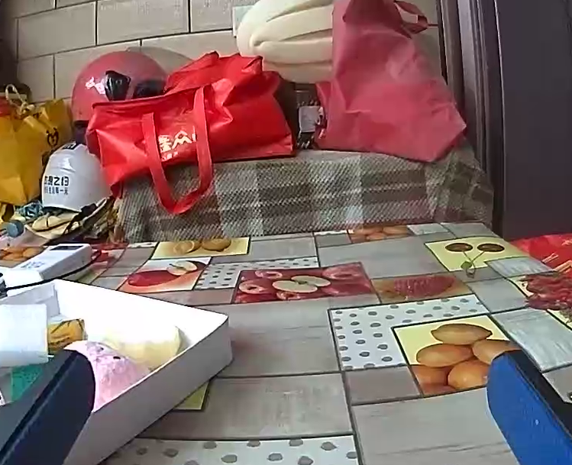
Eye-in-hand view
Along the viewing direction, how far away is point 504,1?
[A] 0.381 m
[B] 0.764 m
B
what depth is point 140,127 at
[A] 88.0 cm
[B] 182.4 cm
A
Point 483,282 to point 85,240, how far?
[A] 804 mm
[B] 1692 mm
A
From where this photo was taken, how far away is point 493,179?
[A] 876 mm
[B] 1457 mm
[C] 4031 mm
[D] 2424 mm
A
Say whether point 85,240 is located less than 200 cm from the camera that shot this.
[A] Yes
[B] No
A
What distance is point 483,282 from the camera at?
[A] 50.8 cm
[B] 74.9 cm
A
